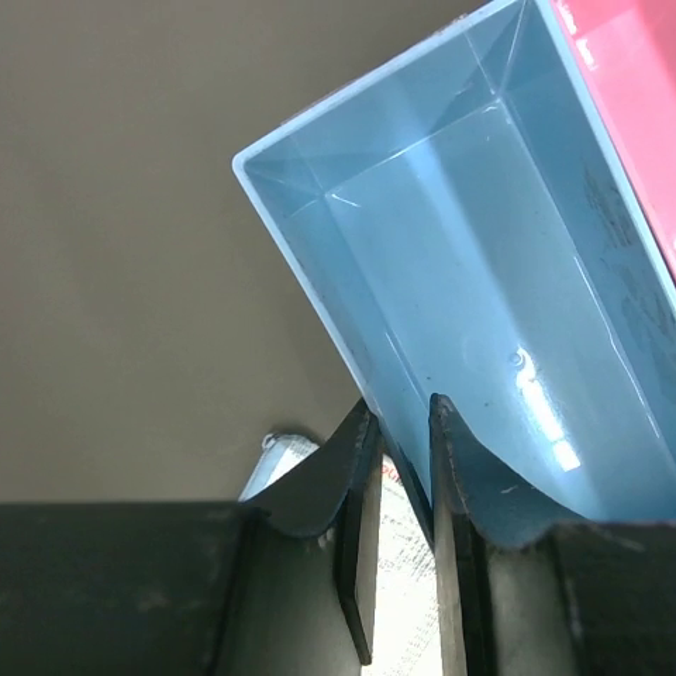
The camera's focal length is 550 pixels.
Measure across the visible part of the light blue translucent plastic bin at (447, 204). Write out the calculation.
Real size ≈ 7.7 cm
Opposite edges: (358, 381), (656, 248)
Apparent size = √((656 − 358)² + (381 − 248)²) = 326 px
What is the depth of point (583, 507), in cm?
19.7
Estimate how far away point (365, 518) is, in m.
0.09
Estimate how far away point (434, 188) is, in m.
0.18
